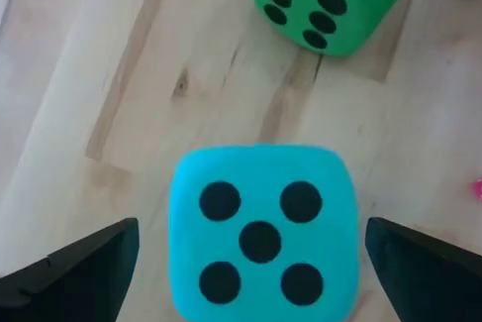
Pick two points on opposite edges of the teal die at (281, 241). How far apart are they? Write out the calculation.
Real size ≈ 7.6 cm
Opposite edges: (169, 241), (357, 241)
Size in the image = 357 − 169 = 188 px
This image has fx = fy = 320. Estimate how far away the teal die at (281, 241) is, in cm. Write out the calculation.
Depth = focal length × real size ÷ size in the image = 320 × 7.6 ÷ 188 = 12.9 cm
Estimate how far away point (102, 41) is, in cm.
22.6
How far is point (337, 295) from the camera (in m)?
0.125
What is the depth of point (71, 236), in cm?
21.7
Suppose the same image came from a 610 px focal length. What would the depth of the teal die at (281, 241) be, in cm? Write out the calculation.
Depth = focal length × real size ÷ size in the image = 610 × 7.6 ÷ 188 = 24.7 cm
